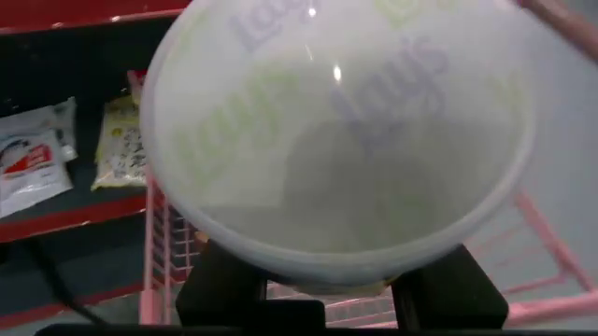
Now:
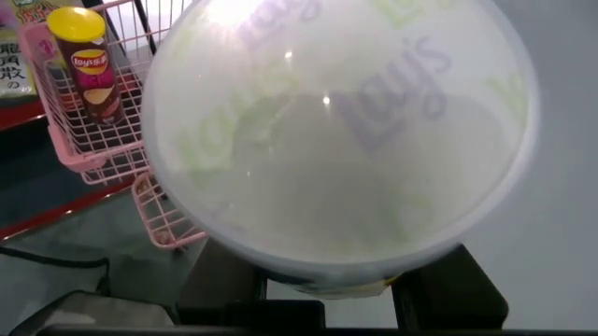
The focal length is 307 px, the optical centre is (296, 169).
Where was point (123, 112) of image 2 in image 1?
hidden
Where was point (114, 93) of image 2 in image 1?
hidden
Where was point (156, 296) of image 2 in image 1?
out of view
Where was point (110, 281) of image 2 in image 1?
out of view
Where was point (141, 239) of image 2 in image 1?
out of view
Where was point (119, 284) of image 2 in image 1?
out of view
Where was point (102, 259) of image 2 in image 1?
out of view
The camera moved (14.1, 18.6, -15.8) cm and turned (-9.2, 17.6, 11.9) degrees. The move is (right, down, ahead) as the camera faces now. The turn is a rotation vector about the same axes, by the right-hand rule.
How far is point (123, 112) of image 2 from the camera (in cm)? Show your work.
Match in image 1: hidden, so can't triangulate
Depth by eye ≈ 59.9 cm
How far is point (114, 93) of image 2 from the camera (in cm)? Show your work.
Match in image 1: hidden, so can't triangulate
Depth by eye ≈ 54.0 cm
